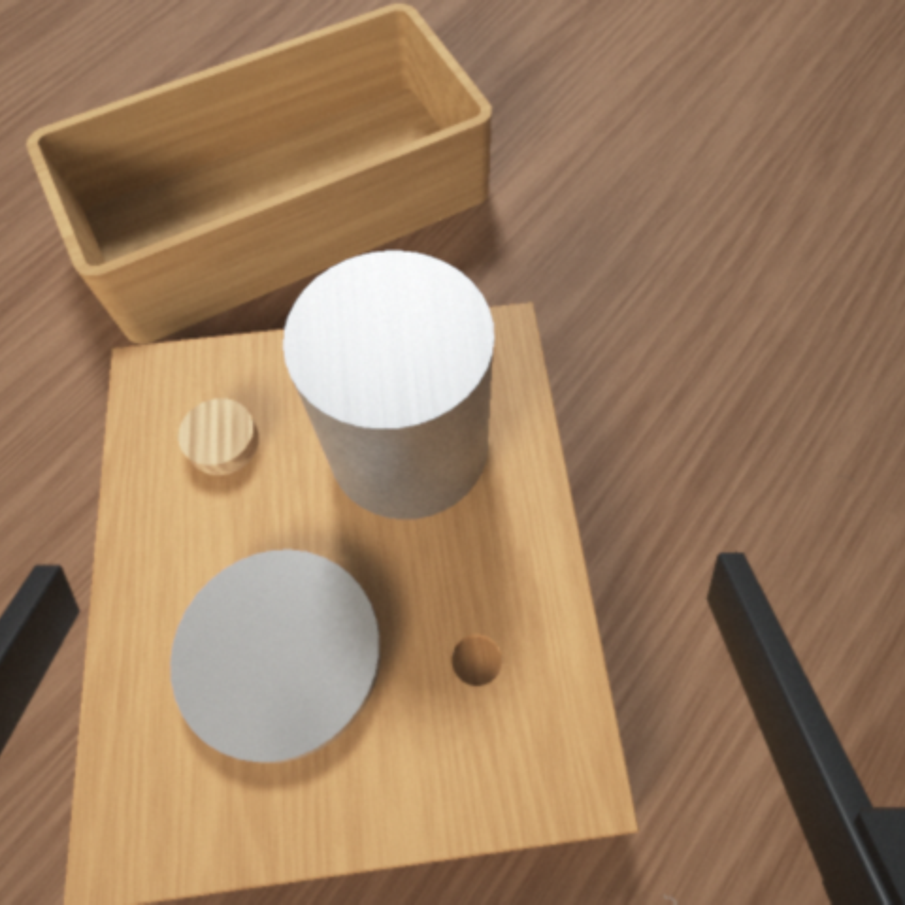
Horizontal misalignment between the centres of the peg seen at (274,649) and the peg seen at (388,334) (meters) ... 0.071
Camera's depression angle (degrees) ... 65
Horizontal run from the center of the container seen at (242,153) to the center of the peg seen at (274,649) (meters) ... 0.177
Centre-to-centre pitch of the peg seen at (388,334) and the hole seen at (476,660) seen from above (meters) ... 0.068
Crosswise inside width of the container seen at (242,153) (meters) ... 0.064
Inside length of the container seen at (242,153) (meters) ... 0.141
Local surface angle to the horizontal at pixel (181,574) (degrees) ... 0
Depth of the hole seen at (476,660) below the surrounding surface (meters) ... 0.004
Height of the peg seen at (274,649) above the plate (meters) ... 0.007
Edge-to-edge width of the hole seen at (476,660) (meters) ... 0.014
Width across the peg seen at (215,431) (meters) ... 0.022
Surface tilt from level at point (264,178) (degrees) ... 0
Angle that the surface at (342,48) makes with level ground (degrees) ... 90
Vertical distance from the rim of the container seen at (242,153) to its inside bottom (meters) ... 0.035
